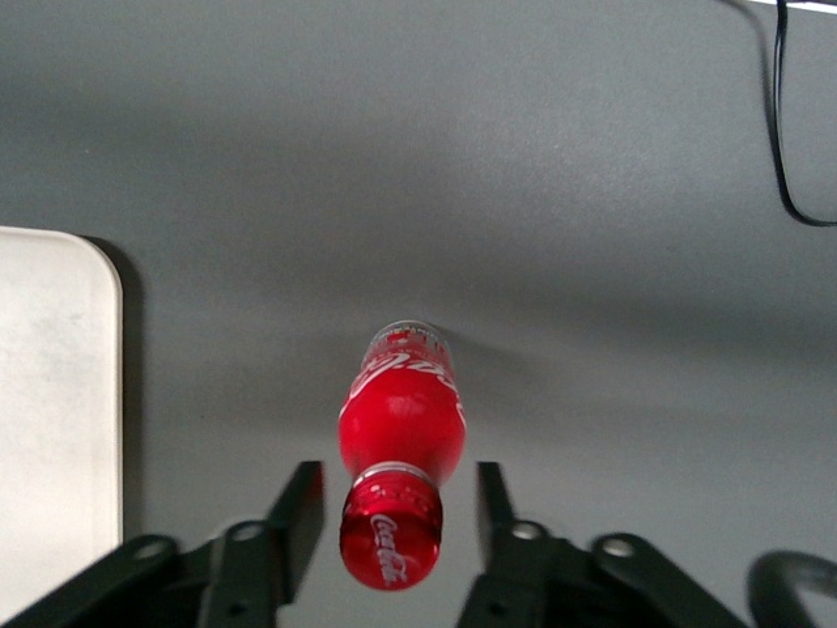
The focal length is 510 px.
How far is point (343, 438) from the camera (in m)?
0.18
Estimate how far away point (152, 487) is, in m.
0.32
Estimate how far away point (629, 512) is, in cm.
33.0
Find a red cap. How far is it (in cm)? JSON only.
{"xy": [390, 530], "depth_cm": 12.6}
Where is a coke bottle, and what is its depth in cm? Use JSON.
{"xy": [402, 419], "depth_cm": 16.6}
